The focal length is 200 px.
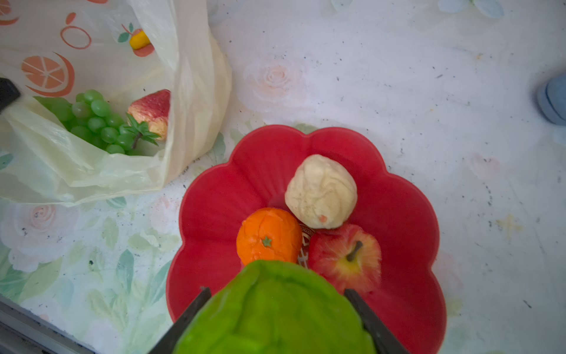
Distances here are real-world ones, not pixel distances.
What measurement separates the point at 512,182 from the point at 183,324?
0.351 m

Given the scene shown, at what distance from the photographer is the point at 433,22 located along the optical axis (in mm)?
287

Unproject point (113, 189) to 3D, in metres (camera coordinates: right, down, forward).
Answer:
(-0.170, 0.002, 0.207)

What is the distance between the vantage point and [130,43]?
31.3cm

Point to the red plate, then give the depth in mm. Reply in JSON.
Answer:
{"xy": [214, 198], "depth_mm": 220}

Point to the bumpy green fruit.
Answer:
(276, 309)

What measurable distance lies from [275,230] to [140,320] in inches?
7.62

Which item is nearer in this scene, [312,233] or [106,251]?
[312,233]

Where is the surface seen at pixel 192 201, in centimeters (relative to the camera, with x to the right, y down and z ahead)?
(-8.9, 1.4, 20.8)

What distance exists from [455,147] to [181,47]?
31.5 cm

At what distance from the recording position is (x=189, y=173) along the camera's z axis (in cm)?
26.6

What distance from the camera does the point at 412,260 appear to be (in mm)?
188

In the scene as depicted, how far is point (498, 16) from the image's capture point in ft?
0.921

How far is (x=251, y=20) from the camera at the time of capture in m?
0.314

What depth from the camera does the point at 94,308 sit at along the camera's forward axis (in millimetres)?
237

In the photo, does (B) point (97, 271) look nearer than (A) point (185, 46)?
No

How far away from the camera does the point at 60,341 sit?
0.234 m

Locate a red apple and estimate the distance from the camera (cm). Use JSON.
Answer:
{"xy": [346, 254], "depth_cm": 16.7}

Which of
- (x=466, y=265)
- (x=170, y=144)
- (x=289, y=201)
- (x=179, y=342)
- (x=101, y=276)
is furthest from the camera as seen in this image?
(x=101, y=276)

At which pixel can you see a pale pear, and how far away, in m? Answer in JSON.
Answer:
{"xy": [319, 191], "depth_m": 0.167}

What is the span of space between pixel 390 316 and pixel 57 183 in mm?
348
